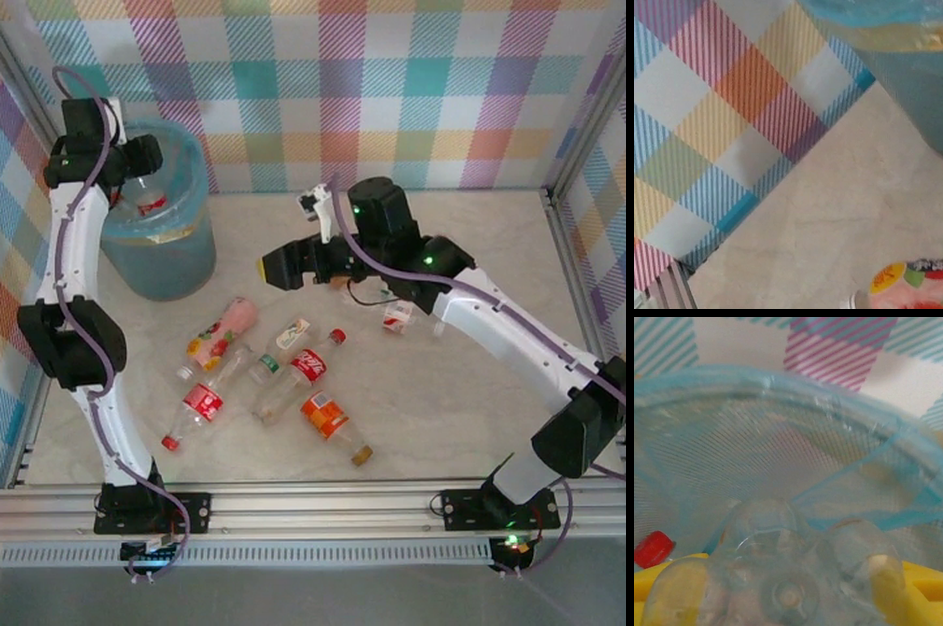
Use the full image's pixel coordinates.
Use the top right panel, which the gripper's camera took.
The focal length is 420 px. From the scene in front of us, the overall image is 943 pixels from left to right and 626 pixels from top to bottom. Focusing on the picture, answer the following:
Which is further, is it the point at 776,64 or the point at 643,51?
the point at 776,64

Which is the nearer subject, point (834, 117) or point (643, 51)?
point (643, 51)

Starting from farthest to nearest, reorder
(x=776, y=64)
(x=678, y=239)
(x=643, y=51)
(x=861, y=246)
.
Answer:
1. (x=678, y=239)
2. (x=776, y=64)
3. (x=643, y=51)
4. (x=861, y=246)

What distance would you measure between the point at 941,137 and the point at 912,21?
0.624ft

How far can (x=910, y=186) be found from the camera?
0.52 metres

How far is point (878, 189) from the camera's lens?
54.4 cm

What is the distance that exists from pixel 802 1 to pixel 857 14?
0.06m

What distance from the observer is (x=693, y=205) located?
0.70m

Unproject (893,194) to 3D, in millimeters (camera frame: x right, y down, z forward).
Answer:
(132, 50, 524)

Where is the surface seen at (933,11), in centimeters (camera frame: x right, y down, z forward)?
(9.6, -9.3, 28.5)

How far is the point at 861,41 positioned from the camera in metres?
0.34

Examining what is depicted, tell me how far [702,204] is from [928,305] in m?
0.44

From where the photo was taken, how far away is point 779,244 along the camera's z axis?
1.956ft

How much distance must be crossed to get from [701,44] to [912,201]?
35.2 cm

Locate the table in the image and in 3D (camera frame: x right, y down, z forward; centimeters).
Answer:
(814, 228), at (3.6, 10.2, 57.3)

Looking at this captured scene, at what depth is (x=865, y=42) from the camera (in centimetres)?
33.7

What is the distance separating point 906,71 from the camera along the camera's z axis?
37.1 cm

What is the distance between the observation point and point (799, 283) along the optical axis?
1.746ft
